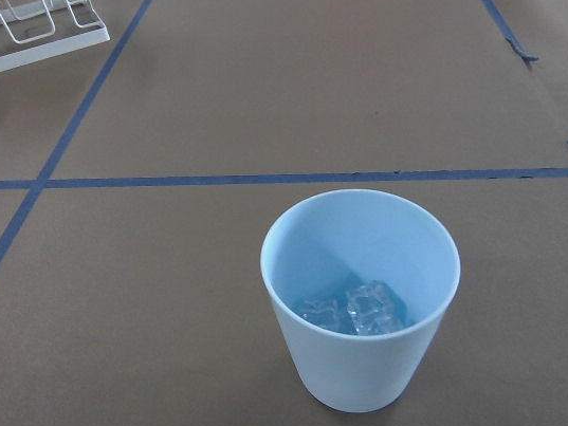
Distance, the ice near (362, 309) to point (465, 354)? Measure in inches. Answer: Around 2.6 inches.
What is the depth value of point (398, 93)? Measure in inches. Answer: Around 17.0 inches.
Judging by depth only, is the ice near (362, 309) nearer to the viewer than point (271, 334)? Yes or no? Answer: Yes.
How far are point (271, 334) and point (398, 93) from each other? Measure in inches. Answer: Around 10.3 inches.
